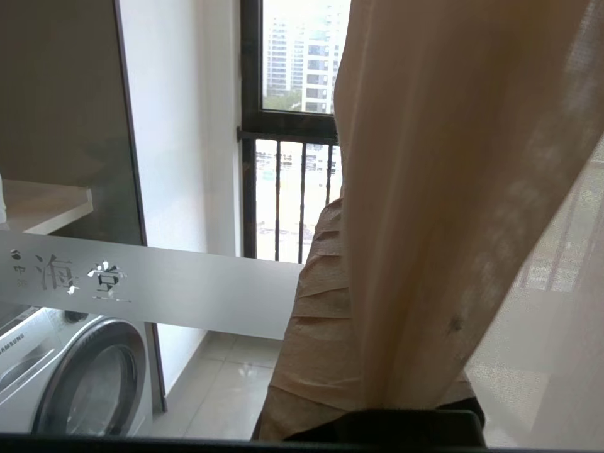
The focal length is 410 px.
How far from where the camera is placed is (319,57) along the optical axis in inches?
67.42

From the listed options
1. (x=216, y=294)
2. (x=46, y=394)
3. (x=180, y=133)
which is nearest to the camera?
(x=216, y=294)

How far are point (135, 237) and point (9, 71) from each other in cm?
58.8

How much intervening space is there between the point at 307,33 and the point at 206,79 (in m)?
0.46

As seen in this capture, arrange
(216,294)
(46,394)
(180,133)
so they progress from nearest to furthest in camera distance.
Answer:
(216,294) < (46,394) < (180,133)

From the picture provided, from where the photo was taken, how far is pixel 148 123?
1.33m

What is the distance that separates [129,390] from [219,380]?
50.9cm

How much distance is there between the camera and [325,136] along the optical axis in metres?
1.80

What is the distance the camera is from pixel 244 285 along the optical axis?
33.7 cm

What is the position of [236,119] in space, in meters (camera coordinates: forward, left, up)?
(1.781, 0.279, 0.461)

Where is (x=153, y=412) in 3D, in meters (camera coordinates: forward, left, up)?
(1.542, 0.558, -0.704)

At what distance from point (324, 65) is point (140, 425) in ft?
5.06

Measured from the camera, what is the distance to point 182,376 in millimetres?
1728

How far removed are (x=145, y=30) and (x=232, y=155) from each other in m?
0.65

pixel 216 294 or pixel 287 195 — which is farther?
pixel 287 195

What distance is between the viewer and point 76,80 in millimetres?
1195

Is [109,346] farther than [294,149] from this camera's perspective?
No

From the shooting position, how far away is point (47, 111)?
1234 mm

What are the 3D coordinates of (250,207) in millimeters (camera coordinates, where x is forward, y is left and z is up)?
(1972, 242, 88)

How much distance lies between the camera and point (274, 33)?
1714mm

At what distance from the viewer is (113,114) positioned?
122.1 cm

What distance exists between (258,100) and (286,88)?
132 millimetres
